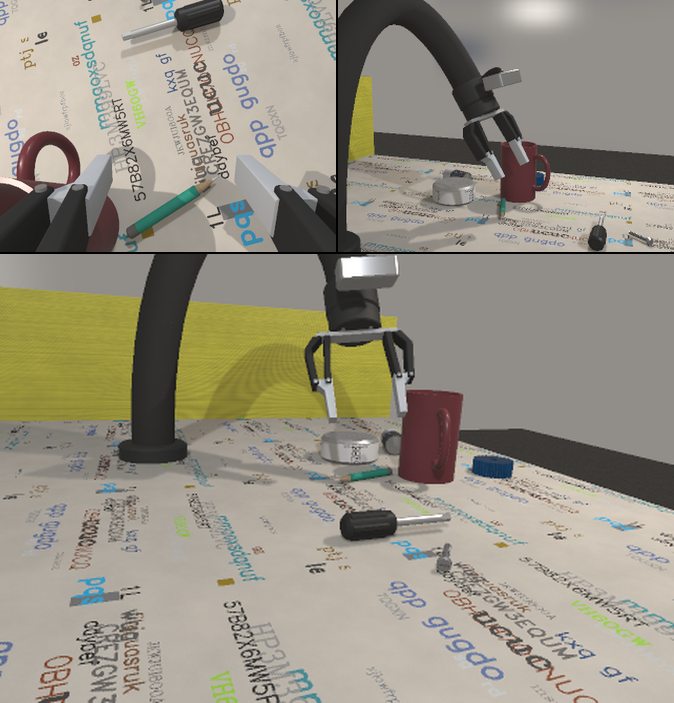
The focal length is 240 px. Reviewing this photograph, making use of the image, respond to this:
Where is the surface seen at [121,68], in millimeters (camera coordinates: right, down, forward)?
(-50, -62, 260)

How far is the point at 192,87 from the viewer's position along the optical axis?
0.248m

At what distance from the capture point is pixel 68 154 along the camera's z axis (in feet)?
0.632

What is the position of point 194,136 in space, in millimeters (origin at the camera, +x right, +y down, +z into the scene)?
(25, 10, 234)

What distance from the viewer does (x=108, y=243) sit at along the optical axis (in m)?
0.185

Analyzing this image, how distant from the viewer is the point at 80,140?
24.0 cm

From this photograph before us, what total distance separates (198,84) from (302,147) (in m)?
0.112

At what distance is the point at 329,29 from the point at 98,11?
0.249 metres

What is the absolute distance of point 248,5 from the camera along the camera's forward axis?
27.0 centimetres

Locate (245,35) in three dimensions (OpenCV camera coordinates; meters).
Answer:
(0.081, -0.095, 0.260)

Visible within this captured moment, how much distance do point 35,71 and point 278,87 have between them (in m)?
0.260

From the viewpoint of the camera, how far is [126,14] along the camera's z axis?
280mm

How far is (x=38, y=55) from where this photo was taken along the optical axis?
0.897 feet

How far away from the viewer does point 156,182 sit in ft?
0.733

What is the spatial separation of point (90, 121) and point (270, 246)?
0.201 m

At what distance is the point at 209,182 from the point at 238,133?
5.6 centimetres

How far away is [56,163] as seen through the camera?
23.5 cm
